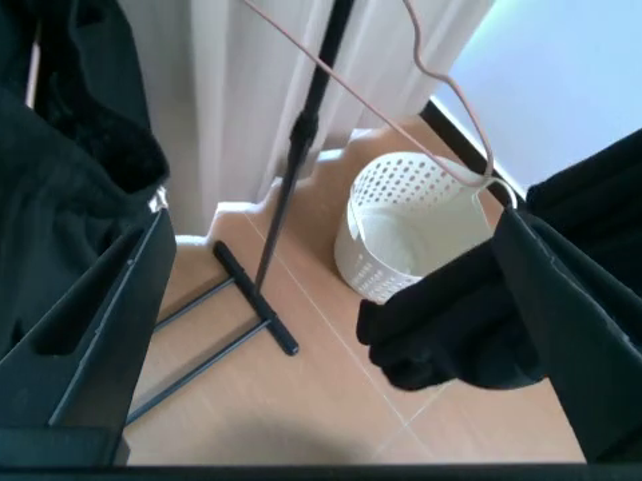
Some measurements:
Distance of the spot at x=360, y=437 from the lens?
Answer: 1166 mm
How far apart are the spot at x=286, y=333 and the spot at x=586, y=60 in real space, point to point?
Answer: 1076 mm
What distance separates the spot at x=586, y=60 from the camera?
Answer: 1149 mm
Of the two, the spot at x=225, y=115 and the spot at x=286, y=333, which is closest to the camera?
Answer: the spot at x=225, y=115
